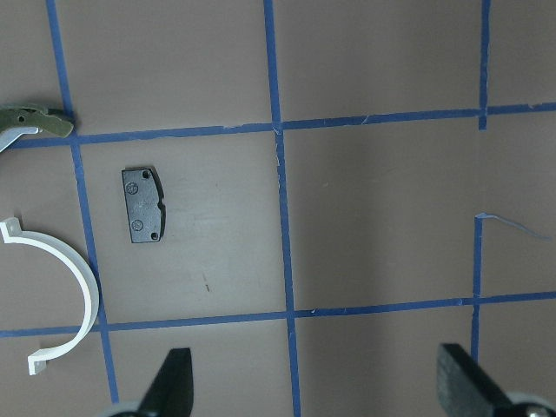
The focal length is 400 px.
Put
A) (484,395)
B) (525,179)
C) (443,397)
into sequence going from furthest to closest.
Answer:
(525,179), (443,397), (484,395)

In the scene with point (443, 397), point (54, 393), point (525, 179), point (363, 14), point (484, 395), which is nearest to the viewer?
point (484, 395)

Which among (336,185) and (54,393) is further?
(54,393)

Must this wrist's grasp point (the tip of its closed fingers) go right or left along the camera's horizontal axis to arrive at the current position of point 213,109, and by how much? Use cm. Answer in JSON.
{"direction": "left", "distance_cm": 9.0}

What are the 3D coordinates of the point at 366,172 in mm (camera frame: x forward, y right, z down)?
(485, 103, -45)

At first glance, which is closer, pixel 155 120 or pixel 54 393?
pixel 155 120

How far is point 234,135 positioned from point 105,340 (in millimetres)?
312

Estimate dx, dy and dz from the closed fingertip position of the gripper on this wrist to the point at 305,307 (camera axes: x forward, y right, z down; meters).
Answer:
(0.357, 0.020, 0.068)

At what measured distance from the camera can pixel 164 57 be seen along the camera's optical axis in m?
0.455

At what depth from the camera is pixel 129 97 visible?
0.463m

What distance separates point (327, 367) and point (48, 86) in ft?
1.592

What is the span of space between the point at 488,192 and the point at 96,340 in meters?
0.529

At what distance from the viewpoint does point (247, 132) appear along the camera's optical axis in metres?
0.473

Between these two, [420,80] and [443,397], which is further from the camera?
[420,80]

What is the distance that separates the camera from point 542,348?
53.5 cm

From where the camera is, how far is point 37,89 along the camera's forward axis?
459 millimetres

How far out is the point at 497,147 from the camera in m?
0.482

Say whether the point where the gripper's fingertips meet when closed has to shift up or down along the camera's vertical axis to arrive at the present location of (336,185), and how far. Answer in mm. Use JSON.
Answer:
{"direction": "up", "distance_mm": 87}

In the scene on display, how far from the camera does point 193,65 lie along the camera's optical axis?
0.457 metres

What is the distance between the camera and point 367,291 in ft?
1.689

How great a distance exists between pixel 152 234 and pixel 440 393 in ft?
1.325

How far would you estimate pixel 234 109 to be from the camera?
0.468 m

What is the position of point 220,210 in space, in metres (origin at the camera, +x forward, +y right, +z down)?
(0.491, -0.073, 0.001)

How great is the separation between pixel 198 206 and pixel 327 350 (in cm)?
25.2

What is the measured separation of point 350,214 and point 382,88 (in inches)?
6.00

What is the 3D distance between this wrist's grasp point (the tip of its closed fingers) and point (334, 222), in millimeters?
343

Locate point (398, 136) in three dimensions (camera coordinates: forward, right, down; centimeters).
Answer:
(47.7, 14.0, -8.7)
